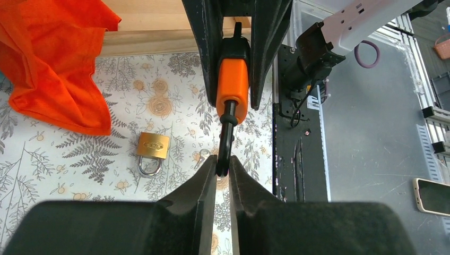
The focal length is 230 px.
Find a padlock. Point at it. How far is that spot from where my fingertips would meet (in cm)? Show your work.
Where the fingertips would meet: at (222, 158), depth ~ 14.9 cm
Padlock: at (154, 143), depth ~ 38.1 cm
Ahead = object depth - fingertip depth = 38.1 - 14.9 = 23.2 cm
Right of the fingertips ~ -11.8 cm
Down from the fingertips ~ 0.4 cm
Total distance = sqrt(ahead**2 + right**2 + down**2) = sqrt(23.2**2 + (-11.8)**2 + 0.4**2) = 26.0 cm
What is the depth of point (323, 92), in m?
0.572
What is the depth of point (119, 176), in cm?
36.3
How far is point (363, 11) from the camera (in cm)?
35.4
